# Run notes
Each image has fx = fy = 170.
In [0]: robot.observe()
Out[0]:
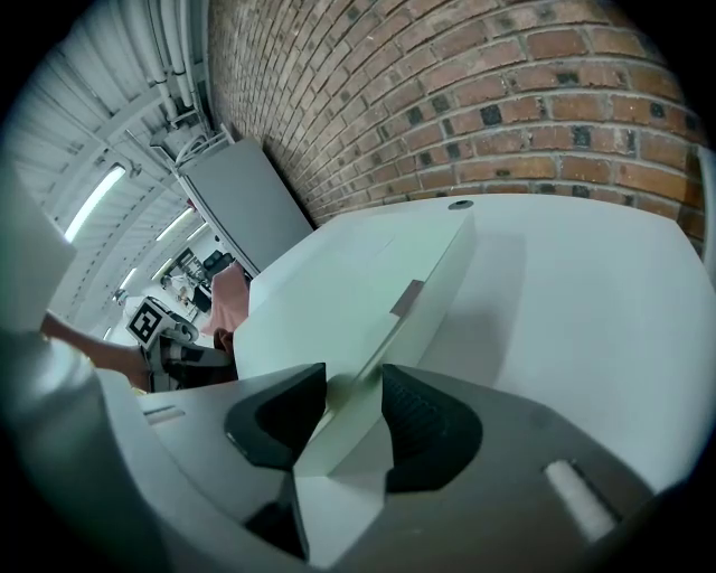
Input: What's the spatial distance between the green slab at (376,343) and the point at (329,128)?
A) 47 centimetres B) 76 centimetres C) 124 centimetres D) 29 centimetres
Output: B
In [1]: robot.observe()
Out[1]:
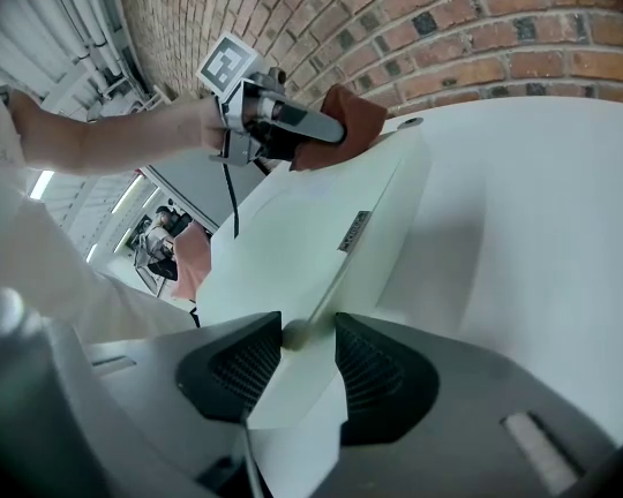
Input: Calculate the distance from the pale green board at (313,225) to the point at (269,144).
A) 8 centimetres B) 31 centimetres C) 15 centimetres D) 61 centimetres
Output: C
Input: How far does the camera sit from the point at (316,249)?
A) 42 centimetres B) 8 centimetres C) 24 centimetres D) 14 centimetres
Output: D
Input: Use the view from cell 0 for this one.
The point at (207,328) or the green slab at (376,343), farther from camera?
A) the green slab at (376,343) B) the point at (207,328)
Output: B
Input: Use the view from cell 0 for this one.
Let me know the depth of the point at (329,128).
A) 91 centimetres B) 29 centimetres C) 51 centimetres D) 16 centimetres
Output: C
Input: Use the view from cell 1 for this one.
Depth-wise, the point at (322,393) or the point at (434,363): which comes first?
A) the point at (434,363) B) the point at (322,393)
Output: A
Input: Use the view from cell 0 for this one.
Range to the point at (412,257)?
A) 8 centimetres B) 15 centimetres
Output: B
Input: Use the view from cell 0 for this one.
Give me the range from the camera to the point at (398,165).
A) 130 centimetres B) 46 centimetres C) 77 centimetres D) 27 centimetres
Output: B
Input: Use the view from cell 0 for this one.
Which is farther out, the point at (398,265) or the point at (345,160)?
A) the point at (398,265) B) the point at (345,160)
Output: B
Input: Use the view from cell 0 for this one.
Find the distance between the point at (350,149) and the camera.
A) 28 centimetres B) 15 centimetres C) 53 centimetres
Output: C
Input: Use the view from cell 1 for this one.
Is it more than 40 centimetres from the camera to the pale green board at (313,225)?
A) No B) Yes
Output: A
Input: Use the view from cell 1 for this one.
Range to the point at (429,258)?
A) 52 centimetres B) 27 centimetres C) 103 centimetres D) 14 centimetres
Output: D
